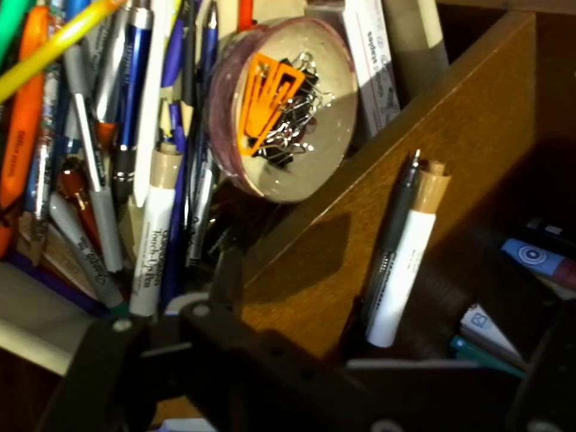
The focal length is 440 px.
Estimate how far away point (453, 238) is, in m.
0.291
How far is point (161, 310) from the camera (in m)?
0.313
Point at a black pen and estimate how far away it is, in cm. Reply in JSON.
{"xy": [395, 218], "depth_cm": 24.2}
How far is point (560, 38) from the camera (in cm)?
23.3
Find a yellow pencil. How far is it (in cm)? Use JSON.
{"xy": [3, 87], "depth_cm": 20.7}
